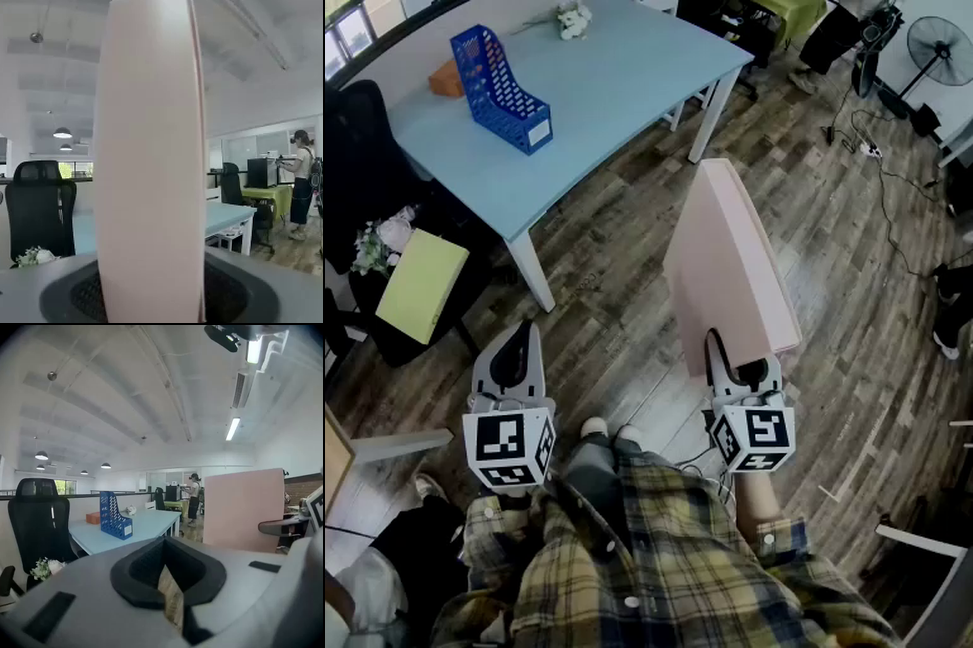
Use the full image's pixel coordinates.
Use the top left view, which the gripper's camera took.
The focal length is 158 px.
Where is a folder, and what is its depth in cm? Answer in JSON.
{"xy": [147, 178], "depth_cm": 6.8}
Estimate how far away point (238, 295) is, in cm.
5.6
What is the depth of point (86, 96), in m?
4.148
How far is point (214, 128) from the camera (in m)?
4.493
